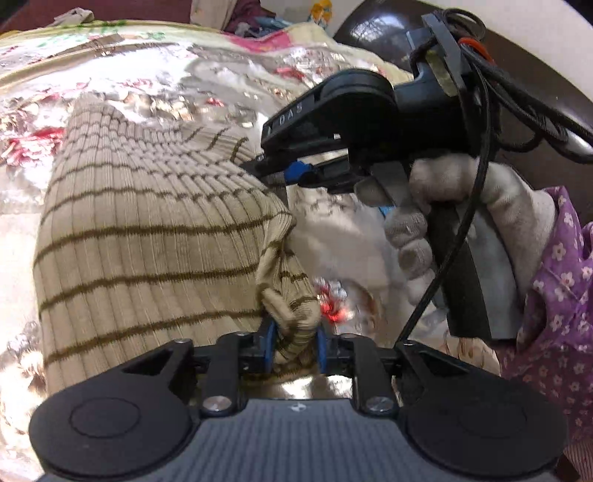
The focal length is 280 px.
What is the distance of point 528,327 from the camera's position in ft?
0.35

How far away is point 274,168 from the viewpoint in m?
0.16

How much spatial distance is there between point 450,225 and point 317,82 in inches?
25.42

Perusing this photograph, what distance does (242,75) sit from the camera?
467mm

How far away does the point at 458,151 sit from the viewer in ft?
0.39

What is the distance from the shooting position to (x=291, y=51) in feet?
2.35

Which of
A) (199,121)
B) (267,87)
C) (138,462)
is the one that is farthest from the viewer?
(267,87)

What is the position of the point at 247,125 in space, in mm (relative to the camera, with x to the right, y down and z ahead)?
(-63, -166, 317)

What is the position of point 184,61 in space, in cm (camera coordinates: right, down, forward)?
(-23.4, -40.4, 42.7)

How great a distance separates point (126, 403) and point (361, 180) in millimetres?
159

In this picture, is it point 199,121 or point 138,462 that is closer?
point 138,462

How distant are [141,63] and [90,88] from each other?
0.18 m

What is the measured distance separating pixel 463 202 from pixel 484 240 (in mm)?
23

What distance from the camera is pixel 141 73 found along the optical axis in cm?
32.6

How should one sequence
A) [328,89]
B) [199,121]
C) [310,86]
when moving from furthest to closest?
[310,86] → [199,121] → [328,89]

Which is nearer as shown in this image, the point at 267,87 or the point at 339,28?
the point at 267,87

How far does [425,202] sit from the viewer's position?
0.447 ft

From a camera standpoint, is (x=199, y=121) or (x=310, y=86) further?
(x=310, y=86)

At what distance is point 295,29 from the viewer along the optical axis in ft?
2.90

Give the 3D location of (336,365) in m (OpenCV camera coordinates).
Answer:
(0.014, 0.040, 0.096)

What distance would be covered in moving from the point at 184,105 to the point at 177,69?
7.52 inches

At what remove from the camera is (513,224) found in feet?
0.37

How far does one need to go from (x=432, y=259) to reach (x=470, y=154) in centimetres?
6.1
